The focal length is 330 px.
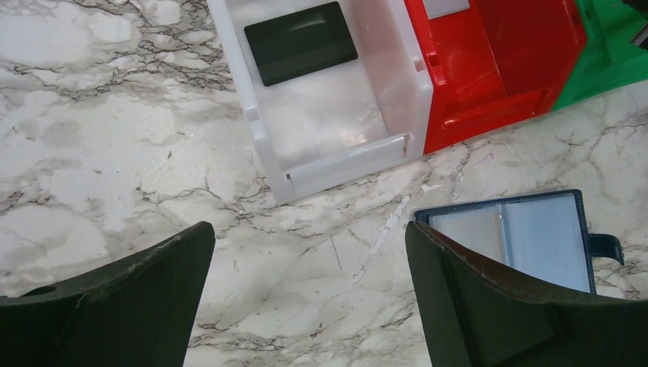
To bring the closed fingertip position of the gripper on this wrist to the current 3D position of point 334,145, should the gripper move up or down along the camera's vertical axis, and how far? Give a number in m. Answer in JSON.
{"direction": "up", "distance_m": 0.054}

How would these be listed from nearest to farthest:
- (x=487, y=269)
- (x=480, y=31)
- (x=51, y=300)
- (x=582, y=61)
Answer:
(x=51, y=300) < (x=487, y=269) < (x=582, y=61) < (x=480, y=31)

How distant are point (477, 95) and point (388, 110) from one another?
0.296ft

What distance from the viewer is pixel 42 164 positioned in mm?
253

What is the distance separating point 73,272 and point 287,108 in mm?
210

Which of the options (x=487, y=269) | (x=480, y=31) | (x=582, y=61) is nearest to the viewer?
(x=487, y=269)

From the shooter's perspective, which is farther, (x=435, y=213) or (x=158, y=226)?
(x=435, y=213)

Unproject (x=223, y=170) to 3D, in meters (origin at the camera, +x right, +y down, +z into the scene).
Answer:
(-0.085, -0.014, 0.270)

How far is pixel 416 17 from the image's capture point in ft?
0.70

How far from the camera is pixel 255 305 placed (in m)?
0.27

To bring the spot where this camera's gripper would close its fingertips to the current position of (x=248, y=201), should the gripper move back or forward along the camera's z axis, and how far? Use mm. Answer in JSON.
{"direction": "forward", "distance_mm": 123}

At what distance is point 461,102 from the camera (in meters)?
0.30

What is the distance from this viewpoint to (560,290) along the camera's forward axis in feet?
0.24

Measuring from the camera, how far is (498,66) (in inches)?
11.88

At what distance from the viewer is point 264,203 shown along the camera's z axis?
0.897 feet

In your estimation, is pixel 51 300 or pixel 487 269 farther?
pixel 487 269

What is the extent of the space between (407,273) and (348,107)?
15.2 centimetres

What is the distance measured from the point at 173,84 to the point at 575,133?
1.208 ft

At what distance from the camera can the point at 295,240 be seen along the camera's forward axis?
0.28m

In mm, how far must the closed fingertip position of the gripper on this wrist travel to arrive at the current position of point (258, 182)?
136

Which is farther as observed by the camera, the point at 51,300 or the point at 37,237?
the point at 37,237

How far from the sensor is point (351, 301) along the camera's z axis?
28.0cm

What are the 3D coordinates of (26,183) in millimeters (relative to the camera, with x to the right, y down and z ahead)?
(-230, -3, 251)

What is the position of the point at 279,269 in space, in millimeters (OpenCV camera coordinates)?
(-40, 68, 273)

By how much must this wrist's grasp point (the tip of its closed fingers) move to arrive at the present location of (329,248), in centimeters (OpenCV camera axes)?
(0.9, 3.3, 13.0)

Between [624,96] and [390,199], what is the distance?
0.26m

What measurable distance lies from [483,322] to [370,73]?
0.24 metres
